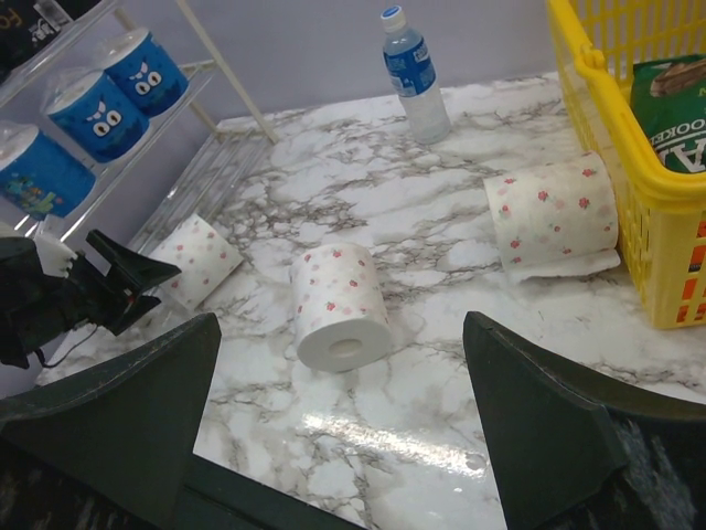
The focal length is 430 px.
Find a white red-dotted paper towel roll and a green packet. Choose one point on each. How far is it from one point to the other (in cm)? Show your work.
White red-dotted paper towel roll: pixel (342, 325), depth ≈ 45.3 cm
Green packet: pixel (667, 98), depth ≈ 48.7 cm
Gap across the image ≈ 44.7 cm
Depth gap = 48.7 - 45.3 = 3.4 cm
Total distance = √(gap across the image² + depth gap²) = √(44.7² + 3.4²) = 44.8 cm
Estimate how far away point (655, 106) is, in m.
0.496
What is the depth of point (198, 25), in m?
0.719
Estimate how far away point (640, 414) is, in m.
0.061
